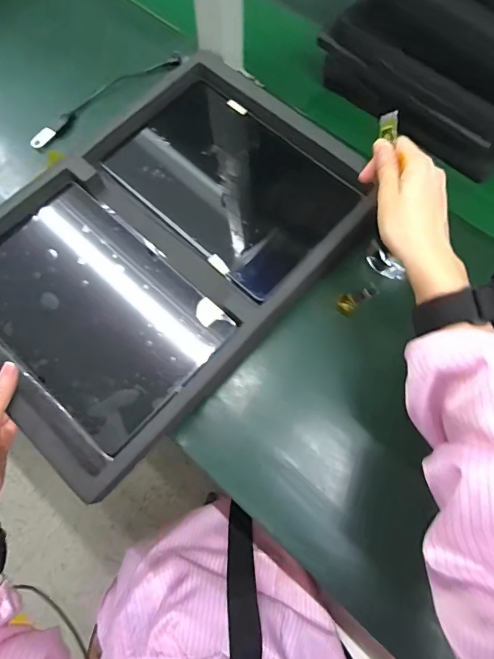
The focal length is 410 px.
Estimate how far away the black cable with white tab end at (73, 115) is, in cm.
49.6
